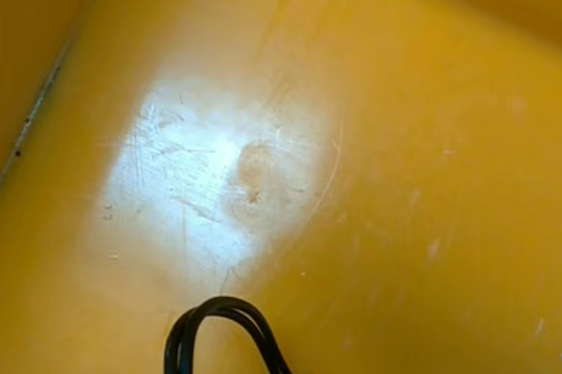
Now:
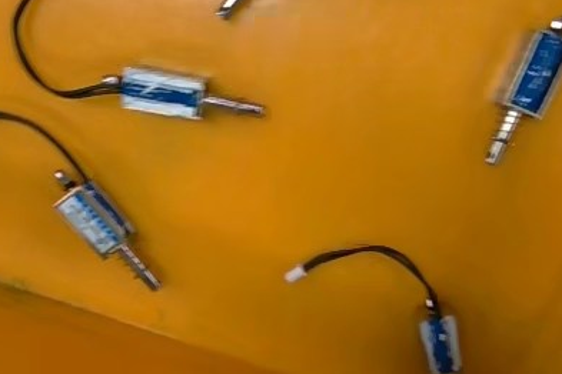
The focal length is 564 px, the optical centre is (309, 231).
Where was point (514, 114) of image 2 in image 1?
out of view
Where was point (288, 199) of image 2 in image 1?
out of view
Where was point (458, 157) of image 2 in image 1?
out of view
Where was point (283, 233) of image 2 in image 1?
out of view
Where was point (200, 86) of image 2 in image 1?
out of view
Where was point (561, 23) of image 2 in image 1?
out of view
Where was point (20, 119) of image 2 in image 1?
out of view
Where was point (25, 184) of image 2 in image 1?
out of view
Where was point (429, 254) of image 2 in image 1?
out of view
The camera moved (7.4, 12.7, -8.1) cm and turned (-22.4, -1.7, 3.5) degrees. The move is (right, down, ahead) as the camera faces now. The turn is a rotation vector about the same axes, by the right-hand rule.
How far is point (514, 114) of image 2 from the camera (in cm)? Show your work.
Match in image 1: out of view, so can't triangulate
Depth by eye ≈ 21.4 cm
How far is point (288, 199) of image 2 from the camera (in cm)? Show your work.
Match in image 1: out of view, so can't triangulate
Depth by eye ≈ 23.6 cm
